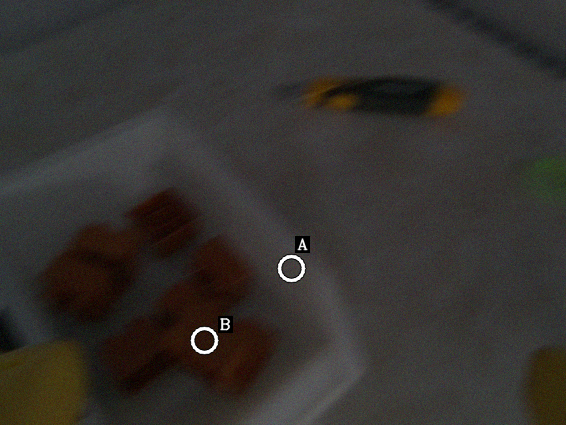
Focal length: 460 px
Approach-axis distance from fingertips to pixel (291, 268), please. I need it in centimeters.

11.7 cm

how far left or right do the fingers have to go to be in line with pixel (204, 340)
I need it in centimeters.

left by 4.4 cm

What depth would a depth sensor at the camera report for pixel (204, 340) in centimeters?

20.0 cm

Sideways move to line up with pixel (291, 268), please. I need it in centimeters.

left by 0.6 cm

